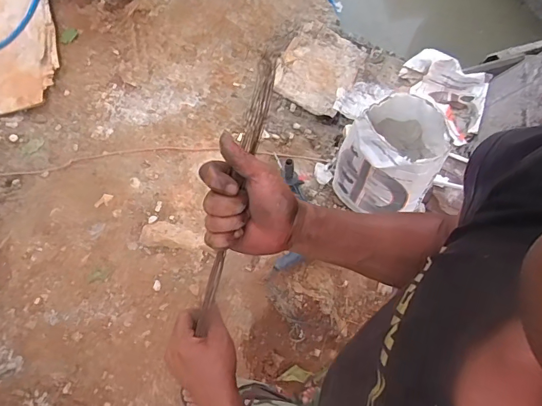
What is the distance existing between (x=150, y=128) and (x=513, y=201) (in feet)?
5.207

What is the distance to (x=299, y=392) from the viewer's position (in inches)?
60.11

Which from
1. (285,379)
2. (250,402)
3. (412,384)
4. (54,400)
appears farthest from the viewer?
(285,379)

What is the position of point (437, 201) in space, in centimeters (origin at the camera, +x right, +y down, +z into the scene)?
(67.6, -0.5, 165.4)

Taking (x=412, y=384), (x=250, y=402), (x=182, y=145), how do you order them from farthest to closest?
1. (x=182, y=145)
2. (x=250, y=402)
3. (x=412, y=384)

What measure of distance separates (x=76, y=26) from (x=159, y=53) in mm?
448

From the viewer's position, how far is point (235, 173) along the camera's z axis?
406 millimetres

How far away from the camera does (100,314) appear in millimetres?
1353

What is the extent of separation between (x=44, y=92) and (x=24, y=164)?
1.126 ft

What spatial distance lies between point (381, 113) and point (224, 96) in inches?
27.07

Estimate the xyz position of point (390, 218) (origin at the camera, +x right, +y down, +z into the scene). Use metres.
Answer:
(0.145, 0.018, 0.498)

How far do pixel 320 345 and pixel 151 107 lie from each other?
3.956ft

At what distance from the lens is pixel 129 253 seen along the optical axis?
1446mm

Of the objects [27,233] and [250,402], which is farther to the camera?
[27,233]

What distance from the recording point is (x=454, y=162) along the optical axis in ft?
5.738

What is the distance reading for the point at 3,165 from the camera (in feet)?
5.491

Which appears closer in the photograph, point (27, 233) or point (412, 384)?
point (412, 384)

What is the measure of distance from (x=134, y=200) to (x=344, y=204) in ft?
2.679

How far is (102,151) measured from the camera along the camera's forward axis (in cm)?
168.2

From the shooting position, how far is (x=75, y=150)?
1.695m

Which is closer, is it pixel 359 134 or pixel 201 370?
pixel 201 370

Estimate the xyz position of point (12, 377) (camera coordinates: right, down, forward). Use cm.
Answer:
(-84.5, 57.0, 133.3)

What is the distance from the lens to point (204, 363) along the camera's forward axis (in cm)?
47.9
